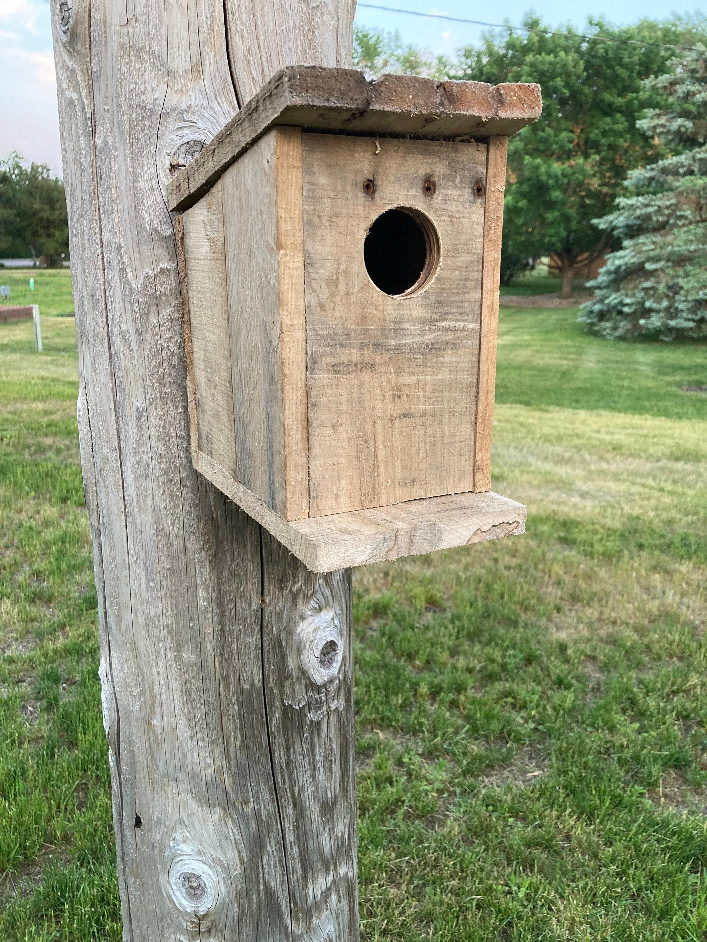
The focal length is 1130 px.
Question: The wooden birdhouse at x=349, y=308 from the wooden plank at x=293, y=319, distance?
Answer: 3.6 cm.

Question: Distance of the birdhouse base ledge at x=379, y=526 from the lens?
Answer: 57.7 cm.

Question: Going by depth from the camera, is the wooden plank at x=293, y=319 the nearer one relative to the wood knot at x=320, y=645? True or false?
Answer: True.

